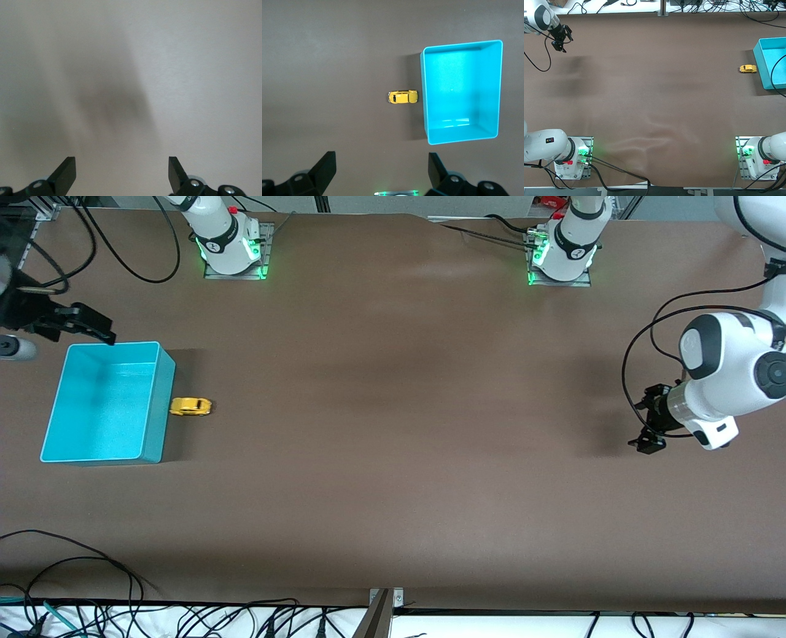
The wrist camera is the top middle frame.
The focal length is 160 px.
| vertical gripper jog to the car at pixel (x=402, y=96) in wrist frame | 0.8 inches up |
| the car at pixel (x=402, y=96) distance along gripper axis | 15.8 inches |
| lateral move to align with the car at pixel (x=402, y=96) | 1.8 inches right |
